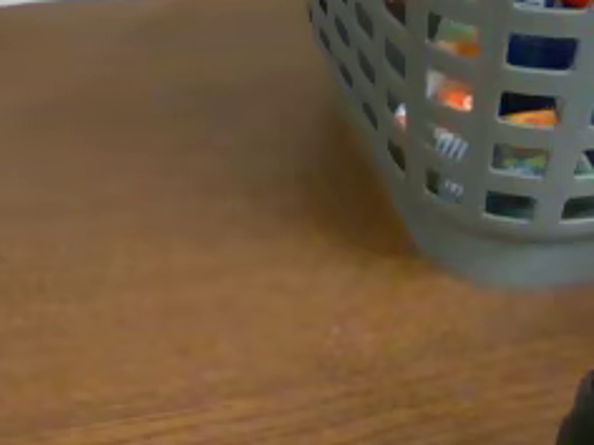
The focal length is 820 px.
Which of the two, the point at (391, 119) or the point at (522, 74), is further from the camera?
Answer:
the point at (391, 119)
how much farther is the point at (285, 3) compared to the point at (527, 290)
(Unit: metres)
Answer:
0.216 metres
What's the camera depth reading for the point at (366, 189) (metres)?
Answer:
0.414 metres
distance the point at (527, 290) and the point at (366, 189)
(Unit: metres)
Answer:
0.090 metres
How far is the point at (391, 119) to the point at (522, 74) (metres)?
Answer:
0.082 metres
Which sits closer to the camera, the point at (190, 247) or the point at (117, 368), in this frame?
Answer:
the point at (117, 368)
